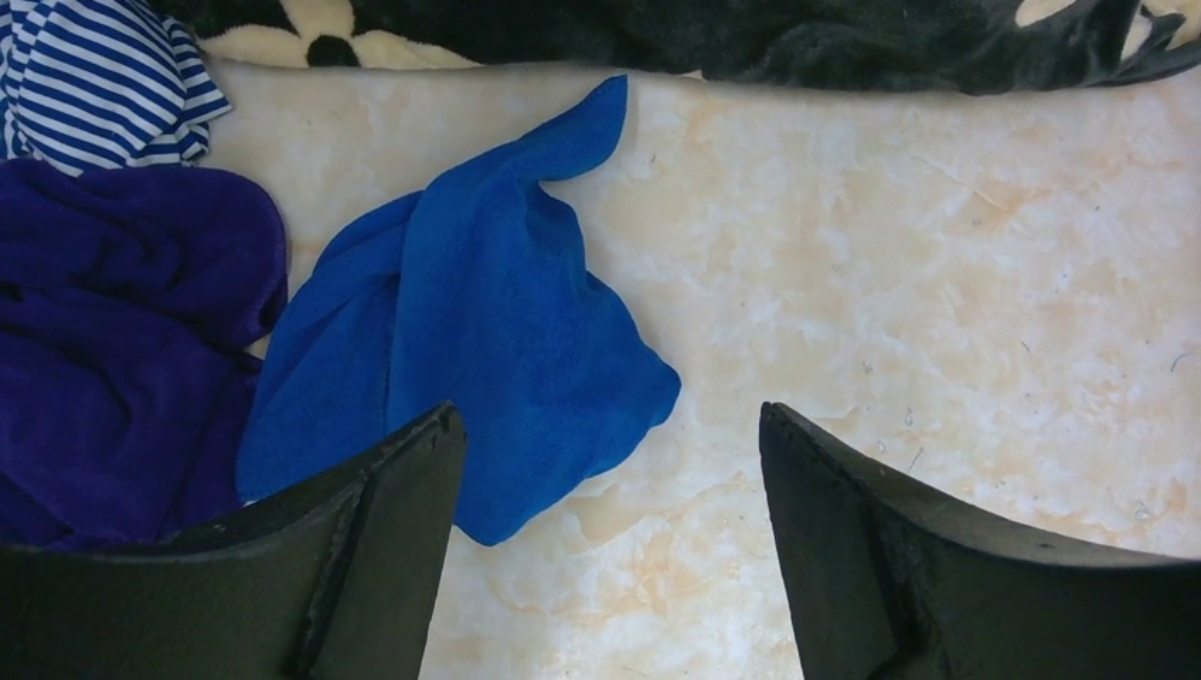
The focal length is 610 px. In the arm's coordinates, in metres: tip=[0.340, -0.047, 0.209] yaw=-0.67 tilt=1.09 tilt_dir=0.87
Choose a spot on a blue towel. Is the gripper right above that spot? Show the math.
Blue towel: pixel (452, 308)
Where the gripper would land: (588, 447)
Offset right in the image ≈ -0.065 m
Offset up in the image ≈ 0.061 m
Image right, in the arm's axes = (cos(yaw), sin(yaw)) = (cos(-0.67), sin(-0.67)) = (0.784, -0.621)
Image up, in the arm's axes = (-sin(yaw), cos(yaw)) = (0.621, 0.784)
Move = offset right × image right + offset up × image up = -0.065 × (0.784, -0.621) + 0.061 × (0.621, 0.784) = (-0.013, 0.088) m
Target = tip + move = (0.340, -0.047) + (-0.013, 0.088) = (0.327, 0.041) m
Distance to move = √((-0.013)² + 0.088²) = 0.089 m
Lined up (within 0.02 m)? 0.089 ≥ 0.02, so no
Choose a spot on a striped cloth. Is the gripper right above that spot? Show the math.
Striped cloth: pixel (111, 95)
Where the gripper would land: (588, 447)
Offset right in the image ≈ -0.234 m
Offset up in the image ≈ 0.164 m
Image right, in the arm's axes = (cos(yaw), sin(yaw)) = (cos(-0.67), sin(-0.67)) = (0.784, -0.621)
Image up, in the arm's axes = (-sin(yaw), cos(yaw)) = (0.621, 0.784)
Move = offset right × image right + offset up × image up = -0.234 × (0.784, -0.621) + 0.164 × (0.621, 0.784) = (-0.082, 0.274) m
Target = tip + move = (0.340, -0.047) + (-0.082, 0.274) = (0.258, 0.227) m
Distance to move = √((-0.082)² + 0.274²) = 0.286 m
Lined up (within 0.02 m)? 0.286 ≥ 0.02, so no
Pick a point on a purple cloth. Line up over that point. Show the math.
Purple cloth: pixel (143, 248)
Where the gripper would land: (588, 447)
Offset right in the image ≈ -0.227 m
Offset up in the image ≈ 0.096 m
Image right, in the arm's axes = (cos(yaw), sin(yaw)) = (cos(-0.67), sin(-0.67)) = (0.784, -0.621)
Image up, in the arm's axes = (-sin(yaw), cos(yaw)) = (0.621, 0.784)
Move = offset right × image right + offset up × image up = -0.227 × (0.784, -0.621) + 0.096 × (0.621, 0.784) = (-0.118, 0.216) m
Target = tip + move = (0.340, -0.047) + (-0.118, 0.216) = (0.222, 0.169) m
Distance to move = √((-0.118)² + 0.216²) = 0.246 m
Lined up to begin with (within 0.02 m)? 0.246 ≥ 0.02, so no
